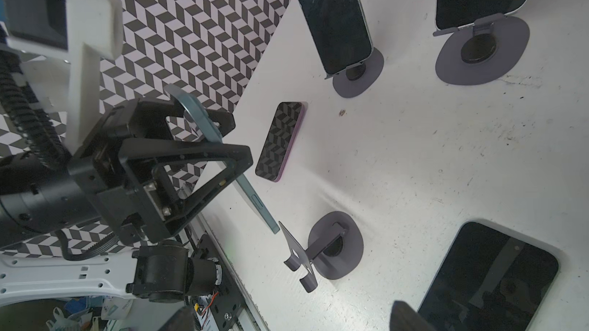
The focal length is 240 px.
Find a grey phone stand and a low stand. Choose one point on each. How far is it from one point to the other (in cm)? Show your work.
Grey phone stand: at (334, 247), depth ≈ 32.9 cm
Low stand: at (356, 78), depth ≈ 39.1 cm
Difference in the image plane ≈ 24.7 cm
Depth difference = 39.1 - 32.9 = 6.2 cm
Distance = √(difference in the image plane² + depth difference²) = √(24.7² + 6.2²) = 25.5 cm
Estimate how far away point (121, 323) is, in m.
0.695
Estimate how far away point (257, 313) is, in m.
0.388
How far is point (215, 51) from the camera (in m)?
0.614
